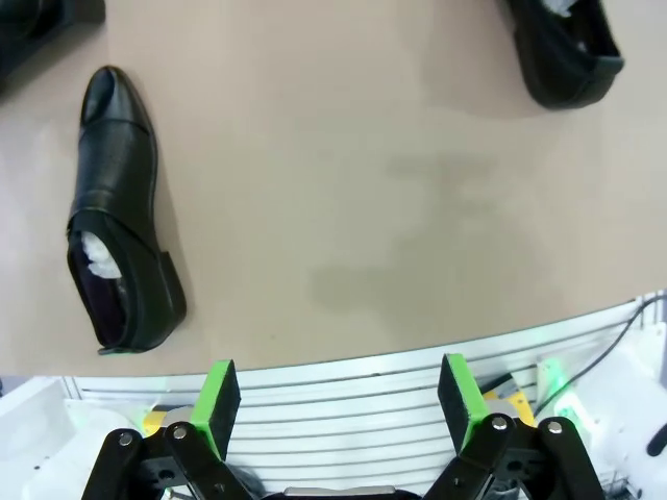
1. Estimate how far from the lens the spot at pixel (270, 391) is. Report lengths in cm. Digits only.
50.9
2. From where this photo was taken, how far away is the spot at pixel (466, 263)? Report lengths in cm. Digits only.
31.3
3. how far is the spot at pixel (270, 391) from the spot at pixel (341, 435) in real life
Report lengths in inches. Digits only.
4.9
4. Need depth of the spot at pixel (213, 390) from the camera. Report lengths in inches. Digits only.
4.4
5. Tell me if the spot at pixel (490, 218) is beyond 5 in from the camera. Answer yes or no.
yes
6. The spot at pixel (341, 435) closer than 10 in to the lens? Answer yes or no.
no
